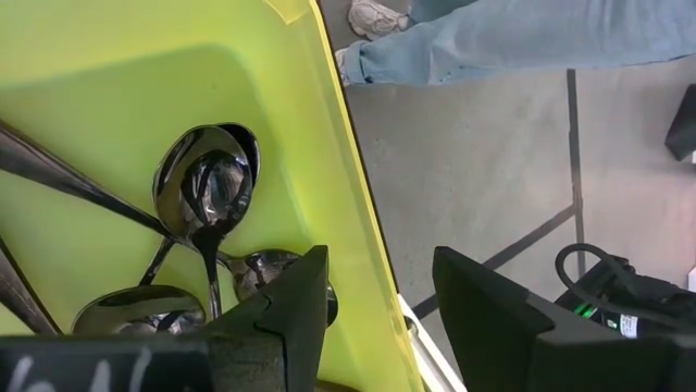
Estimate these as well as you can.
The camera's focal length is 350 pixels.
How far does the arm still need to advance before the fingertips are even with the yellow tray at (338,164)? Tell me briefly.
That'd be 1.4 inches.
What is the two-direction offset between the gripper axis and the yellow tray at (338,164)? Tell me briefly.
Slide 0.6 inches left and 0.9 inches up.
